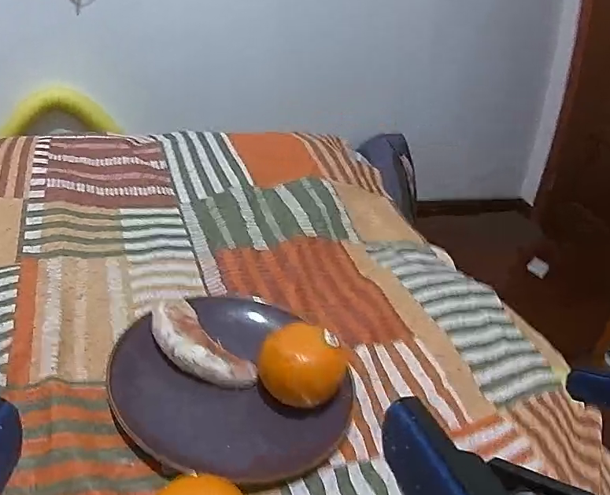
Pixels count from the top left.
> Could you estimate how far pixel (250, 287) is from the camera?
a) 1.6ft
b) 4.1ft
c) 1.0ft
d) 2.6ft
a
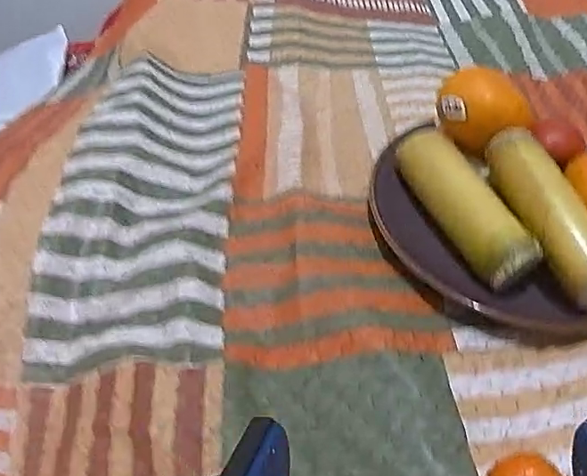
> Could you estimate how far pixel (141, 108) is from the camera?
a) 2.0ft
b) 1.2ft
b
